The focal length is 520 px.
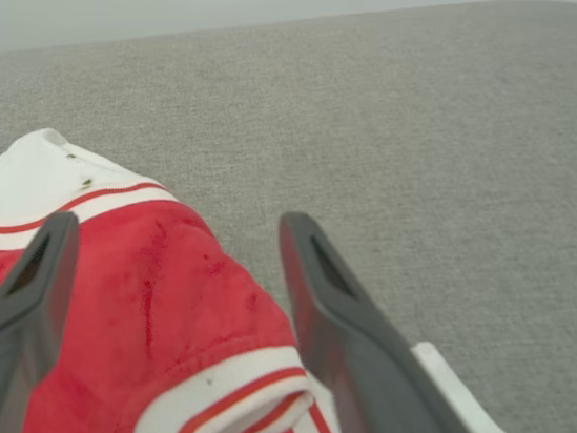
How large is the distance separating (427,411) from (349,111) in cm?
25.5

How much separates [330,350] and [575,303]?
0.177m

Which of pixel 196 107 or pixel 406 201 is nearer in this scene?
pixel 406 201

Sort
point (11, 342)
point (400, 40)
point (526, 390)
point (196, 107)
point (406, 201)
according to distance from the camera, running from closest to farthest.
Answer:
point (11, 342), point (526, 390), point (406, 201), point (196, 107), point (400, 40)

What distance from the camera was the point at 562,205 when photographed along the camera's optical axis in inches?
10.49

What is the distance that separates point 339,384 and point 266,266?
14.5 centimetres

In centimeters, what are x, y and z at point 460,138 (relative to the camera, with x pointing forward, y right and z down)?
(29.8, 8.9, -4.2)

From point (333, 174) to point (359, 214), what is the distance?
0.029 meters

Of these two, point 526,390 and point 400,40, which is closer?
point 526,390

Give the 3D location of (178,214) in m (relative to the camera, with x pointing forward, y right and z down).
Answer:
(0.194, -0.042, -0.001)

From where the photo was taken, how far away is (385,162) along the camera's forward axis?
281 mm

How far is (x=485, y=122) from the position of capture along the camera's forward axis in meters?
0.310

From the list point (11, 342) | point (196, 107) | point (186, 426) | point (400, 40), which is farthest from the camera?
point (400, 40)

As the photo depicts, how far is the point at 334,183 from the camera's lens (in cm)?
26.7

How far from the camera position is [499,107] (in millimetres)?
321

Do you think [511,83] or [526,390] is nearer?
[526,390]

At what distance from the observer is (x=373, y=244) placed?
0.240 m

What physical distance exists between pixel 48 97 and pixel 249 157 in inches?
6.16

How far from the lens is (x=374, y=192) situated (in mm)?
264

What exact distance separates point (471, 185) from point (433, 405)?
21.2 centimetres

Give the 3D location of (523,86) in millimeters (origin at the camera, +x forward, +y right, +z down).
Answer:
(340, 137, -78)

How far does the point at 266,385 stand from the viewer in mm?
168

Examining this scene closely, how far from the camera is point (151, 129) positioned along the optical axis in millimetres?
296
